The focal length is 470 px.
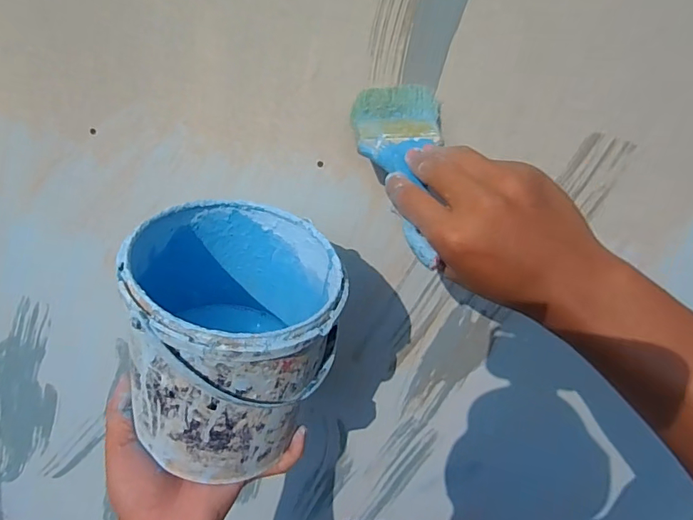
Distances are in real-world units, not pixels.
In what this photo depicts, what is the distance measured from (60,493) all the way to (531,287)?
2.998 feet

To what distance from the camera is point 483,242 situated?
0.29 metres

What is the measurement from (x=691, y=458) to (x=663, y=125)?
0.947 feet

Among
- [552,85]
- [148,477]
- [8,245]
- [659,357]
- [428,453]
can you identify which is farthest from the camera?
[428,453]

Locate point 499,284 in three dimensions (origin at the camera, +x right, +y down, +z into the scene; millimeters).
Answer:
(89, 15, 298)

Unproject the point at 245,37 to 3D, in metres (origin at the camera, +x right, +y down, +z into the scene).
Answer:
(-0.089, -0.192, 0.402)

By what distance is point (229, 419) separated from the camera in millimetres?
305

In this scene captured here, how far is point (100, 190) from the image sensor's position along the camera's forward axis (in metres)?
0.47

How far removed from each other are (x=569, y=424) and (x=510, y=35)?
517 mm

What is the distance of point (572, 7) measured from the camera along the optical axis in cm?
39.6

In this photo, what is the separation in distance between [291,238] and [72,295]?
33.6cm

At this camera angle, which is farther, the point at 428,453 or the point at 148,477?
the point at 428,453

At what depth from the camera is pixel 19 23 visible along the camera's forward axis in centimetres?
39.0

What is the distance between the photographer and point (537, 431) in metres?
0.70

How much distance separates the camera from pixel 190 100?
1.405 feet

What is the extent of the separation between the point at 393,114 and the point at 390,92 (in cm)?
2.2

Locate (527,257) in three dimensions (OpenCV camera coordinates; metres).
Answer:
(0.104, -0.001, 0.294)

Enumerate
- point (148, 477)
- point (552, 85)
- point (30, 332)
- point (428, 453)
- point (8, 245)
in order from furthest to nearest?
point (428, 453) → point (30, 332) → point (8, 245) → point (552, 85) → point (148, 477)

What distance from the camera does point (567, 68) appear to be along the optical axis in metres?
0.42

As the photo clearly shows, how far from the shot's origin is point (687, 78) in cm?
42.4

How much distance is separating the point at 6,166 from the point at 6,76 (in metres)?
0.09

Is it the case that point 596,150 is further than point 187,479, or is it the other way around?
point 596,150

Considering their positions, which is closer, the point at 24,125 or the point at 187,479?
the point at 187,479
